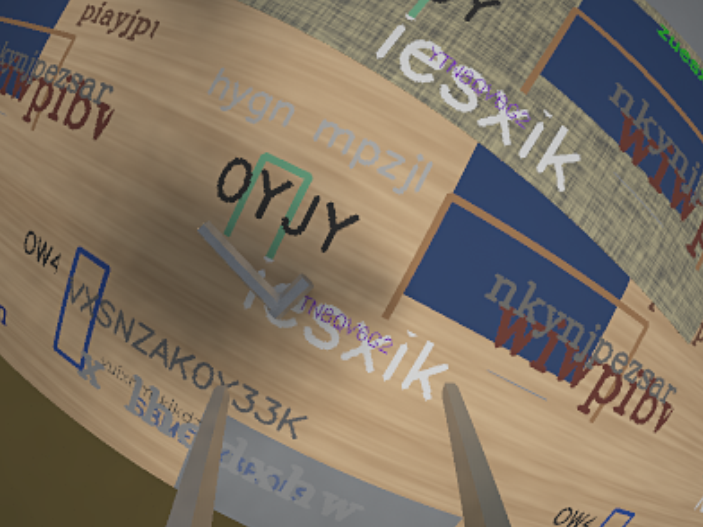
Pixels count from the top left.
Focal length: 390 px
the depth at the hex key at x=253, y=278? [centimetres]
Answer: I'd estimate 13.4 centimetres.
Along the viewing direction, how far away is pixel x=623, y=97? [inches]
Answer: It's 4.9 inches away.
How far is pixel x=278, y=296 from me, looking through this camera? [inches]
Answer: That's 5.4 inches.
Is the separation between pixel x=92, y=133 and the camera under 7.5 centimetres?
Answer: No.
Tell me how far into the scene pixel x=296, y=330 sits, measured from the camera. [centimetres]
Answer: It's roughly 14.1 centimetres from the lens.
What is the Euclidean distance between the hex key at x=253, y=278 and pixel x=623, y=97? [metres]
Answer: The distance is about 0.166 metres.
